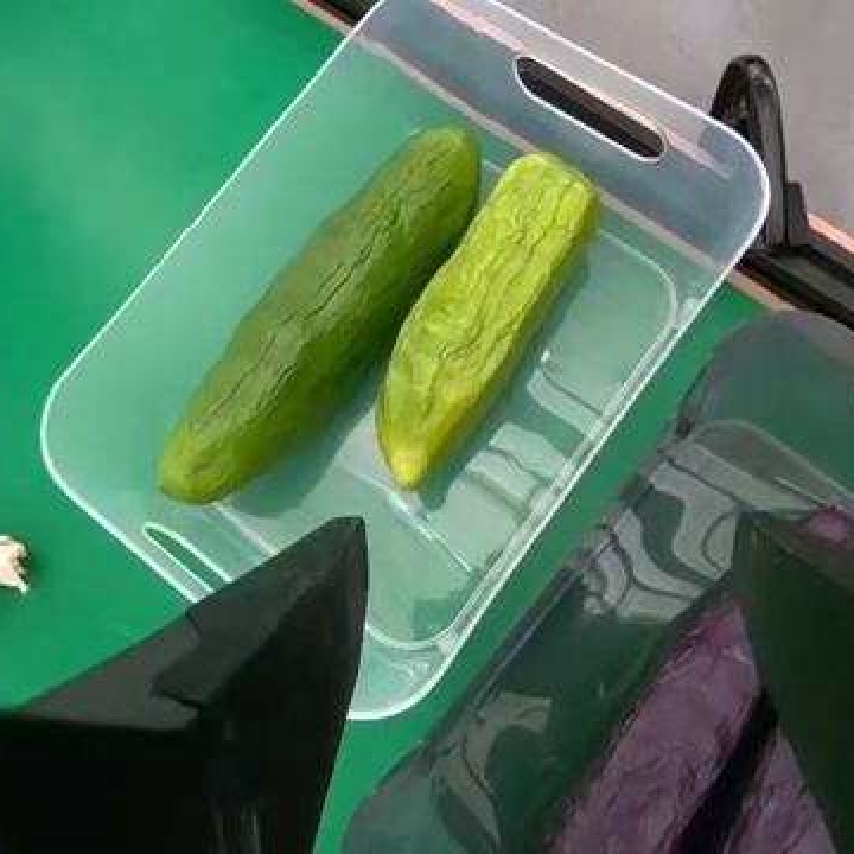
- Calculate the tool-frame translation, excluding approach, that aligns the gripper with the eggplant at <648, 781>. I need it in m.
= 0.041 to the right, 0.113 down
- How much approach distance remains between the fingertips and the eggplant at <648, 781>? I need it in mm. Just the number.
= 69
